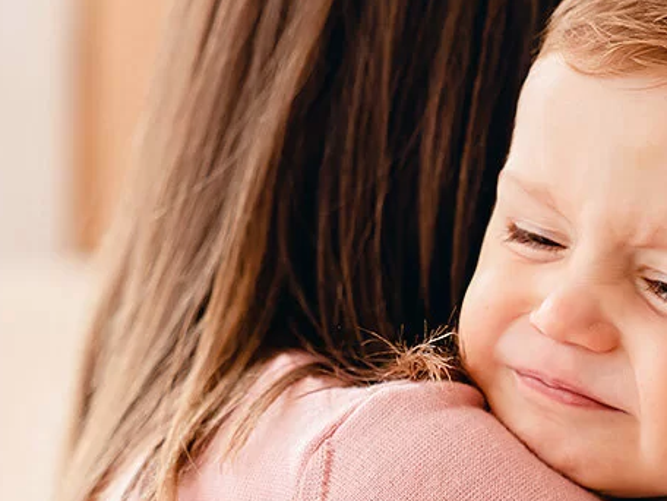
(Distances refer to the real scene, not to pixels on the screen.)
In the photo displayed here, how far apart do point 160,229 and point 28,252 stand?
6.30 ft

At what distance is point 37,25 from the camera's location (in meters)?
2.63

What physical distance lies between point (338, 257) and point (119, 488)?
15cm

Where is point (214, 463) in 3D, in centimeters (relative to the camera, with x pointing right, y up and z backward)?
(-5, -9, -70)

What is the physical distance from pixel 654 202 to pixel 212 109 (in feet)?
0.96

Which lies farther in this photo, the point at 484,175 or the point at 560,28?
the point at 484,175

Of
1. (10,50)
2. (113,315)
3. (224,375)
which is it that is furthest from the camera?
(10,50)

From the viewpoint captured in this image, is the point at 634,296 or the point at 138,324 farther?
the point at 138,324

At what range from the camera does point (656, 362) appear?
0.65m

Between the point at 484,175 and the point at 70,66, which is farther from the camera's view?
the point at 70,66

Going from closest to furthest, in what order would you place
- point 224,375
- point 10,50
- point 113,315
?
1. point 224,375
2. point 113,315
3. point 10,50

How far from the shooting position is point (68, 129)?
8.83ft

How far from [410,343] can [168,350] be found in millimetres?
116

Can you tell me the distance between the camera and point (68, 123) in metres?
2.69

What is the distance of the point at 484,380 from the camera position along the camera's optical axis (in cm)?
71

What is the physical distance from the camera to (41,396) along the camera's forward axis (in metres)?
2.21

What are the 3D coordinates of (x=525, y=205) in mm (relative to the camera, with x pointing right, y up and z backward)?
(75, 17, -680)

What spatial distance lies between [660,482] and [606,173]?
0.13 m

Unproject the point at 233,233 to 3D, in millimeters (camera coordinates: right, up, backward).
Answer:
(-47, 8, -814)

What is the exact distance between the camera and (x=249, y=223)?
2.67 feet

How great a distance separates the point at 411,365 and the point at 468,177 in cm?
13

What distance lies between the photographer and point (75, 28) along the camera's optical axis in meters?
2.63

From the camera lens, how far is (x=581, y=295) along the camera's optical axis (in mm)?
647
